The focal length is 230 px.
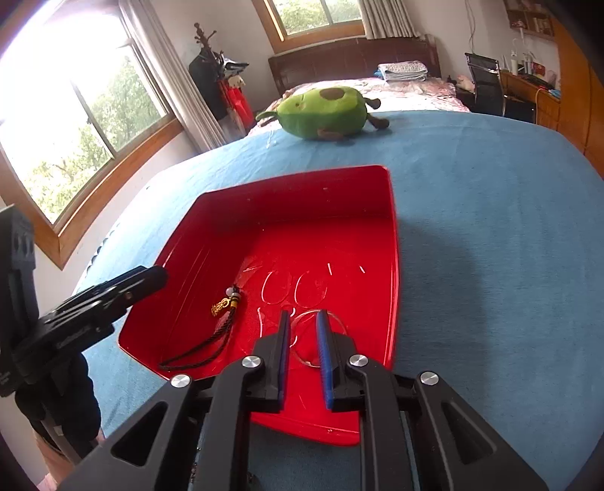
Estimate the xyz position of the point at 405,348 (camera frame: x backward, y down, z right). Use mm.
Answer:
(-162, 72, 83)

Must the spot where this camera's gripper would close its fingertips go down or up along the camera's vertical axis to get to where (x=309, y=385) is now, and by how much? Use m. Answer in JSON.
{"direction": "down", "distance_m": 0.066}

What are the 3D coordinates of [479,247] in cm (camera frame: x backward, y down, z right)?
(-18.6, -1.0, 18.2)

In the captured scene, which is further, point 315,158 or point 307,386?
point 315,158

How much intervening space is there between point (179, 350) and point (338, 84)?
231.6 centimetres

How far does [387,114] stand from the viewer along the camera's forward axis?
16.77 inches

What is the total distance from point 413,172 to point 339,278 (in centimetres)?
19.1

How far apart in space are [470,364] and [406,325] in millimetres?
68

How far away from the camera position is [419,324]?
16.9 centimetres

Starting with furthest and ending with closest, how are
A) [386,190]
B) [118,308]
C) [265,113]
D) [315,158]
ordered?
[265,113]
[315,158]
[386,190]
[118,308]

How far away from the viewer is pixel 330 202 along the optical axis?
0.255 meters

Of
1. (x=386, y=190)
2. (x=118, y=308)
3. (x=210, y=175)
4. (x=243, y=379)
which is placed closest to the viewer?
(x=243, y=379)

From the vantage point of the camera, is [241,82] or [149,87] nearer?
[149,87]

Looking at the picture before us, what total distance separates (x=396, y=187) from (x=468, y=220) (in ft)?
0.338

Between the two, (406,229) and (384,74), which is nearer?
(406,229)

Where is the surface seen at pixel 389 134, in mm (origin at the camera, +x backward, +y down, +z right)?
(-365, -228, 163)

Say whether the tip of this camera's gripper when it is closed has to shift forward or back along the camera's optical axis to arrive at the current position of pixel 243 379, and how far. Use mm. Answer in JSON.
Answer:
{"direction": "back", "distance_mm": 64}

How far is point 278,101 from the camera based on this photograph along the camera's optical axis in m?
1.922

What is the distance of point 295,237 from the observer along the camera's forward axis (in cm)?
27.6

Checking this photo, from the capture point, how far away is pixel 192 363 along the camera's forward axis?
209 mm

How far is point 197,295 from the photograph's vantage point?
268 millimetres

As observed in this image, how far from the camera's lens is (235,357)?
20.1 cm

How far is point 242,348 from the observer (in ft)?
0.674

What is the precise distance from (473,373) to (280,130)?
2.030 ft

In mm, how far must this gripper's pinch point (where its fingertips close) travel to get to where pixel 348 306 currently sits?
83

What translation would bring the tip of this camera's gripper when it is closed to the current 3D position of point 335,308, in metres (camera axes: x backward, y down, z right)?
(-0.075, 0.009, 0.029)

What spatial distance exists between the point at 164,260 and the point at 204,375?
13.9 centimetres
